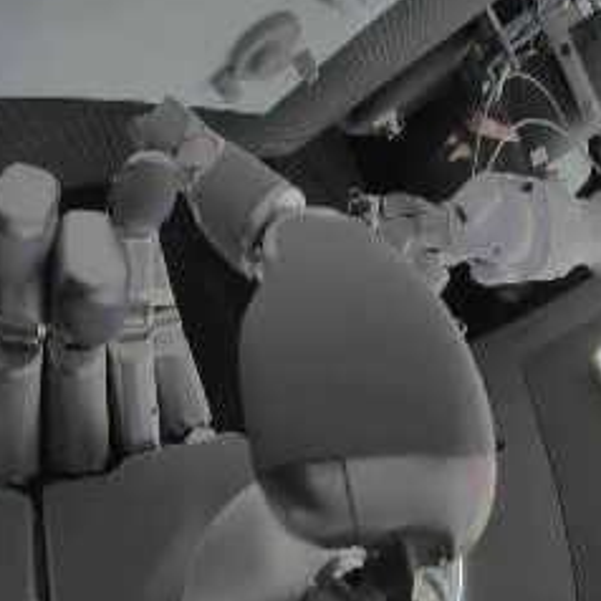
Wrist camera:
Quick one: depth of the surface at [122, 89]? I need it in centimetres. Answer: roughly 18 centimetres
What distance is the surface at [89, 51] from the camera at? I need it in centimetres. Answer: roughly 13 centimetres
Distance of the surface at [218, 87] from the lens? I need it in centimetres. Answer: roughly 24 centimetres
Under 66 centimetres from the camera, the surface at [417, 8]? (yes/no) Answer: yes
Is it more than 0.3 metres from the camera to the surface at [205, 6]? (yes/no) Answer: no
